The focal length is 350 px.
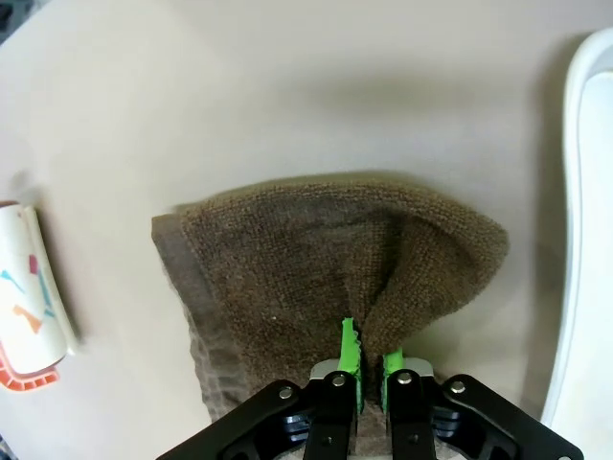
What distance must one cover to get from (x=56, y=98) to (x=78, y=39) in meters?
0.039

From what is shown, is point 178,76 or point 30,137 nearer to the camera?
point 178,76

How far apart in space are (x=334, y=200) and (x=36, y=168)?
0.200 metres

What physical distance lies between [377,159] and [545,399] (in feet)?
0.518

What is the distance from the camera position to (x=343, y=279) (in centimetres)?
13.6

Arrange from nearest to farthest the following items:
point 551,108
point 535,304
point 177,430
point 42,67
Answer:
point 551,108
point 535,304
point 42,67
point 177,430

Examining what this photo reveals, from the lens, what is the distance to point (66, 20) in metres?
0.151

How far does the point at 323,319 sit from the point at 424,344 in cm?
5.2

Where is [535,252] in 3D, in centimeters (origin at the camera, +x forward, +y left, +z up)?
(12.9, -10.3, -0.5)

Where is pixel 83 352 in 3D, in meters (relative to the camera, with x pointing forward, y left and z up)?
(0.216, 0.162, -0.083)

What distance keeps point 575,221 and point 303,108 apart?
12.4 cm

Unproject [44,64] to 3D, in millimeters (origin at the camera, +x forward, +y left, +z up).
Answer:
(162, 168, 115)

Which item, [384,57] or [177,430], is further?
[177,430]

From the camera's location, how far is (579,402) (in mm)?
139

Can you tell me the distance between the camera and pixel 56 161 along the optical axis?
6.97 inches

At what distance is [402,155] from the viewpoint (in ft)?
0.440

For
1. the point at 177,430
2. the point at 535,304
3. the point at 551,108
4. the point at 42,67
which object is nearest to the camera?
the point at 551,108

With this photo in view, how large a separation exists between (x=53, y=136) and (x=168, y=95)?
0.310 ft

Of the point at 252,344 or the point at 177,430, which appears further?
the point at 177,430

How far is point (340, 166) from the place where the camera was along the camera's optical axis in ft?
0.463

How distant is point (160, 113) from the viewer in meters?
0.153

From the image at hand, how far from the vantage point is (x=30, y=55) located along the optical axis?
0.164m

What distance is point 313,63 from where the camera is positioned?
0.433ft
